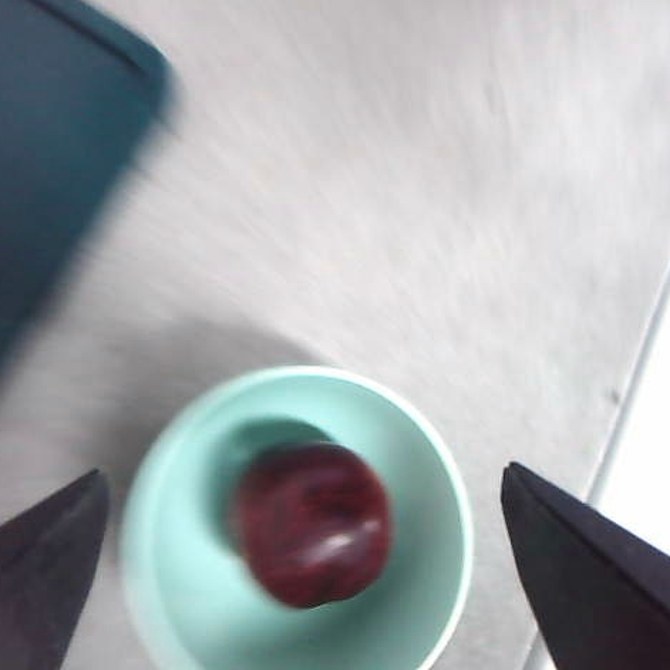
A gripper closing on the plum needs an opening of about 2.2 inches.
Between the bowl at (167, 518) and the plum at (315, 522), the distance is 2.3 inches.
